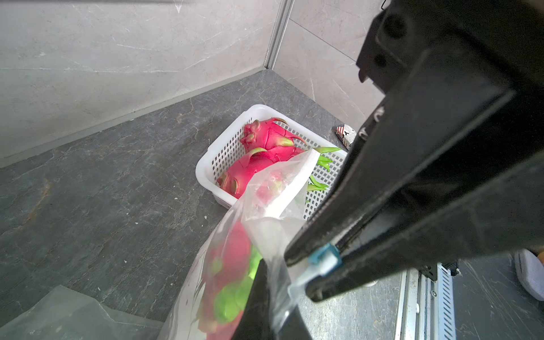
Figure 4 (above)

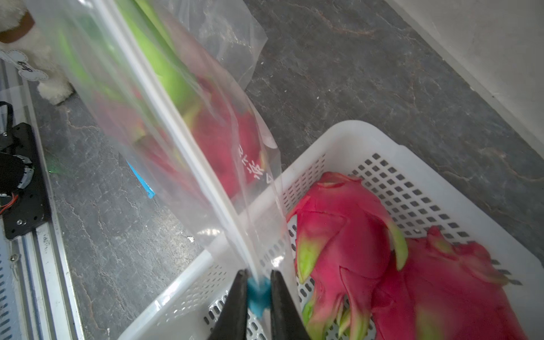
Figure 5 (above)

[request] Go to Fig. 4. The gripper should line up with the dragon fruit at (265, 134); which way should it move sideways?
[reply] Left
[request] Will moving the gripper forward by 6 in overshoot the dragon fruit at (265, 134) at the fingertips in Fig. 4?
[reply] No
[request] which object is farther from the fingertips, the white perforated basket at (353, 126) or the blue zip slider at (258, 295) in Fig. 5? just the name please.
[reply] The white perforated basket
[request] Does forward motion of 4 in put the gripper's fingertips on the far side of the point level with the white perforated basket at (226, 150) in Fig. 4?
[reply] No
